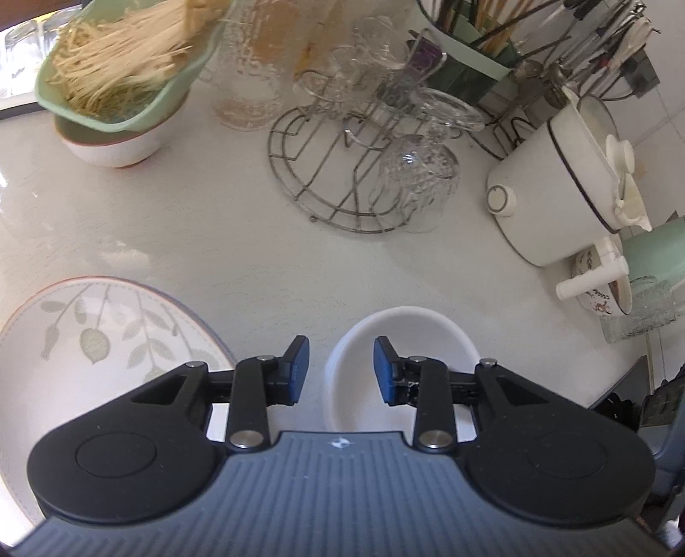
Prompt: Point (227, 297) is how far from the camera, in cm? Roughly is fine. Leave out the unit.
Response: 23

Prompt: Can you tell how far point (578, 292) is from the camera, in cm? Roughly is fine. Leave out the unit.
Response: 34

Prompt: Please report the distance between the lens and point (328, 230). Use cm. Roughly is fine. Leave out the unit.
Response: 28

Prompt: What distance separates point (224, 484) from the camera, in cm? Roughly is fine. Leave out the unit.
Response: 4

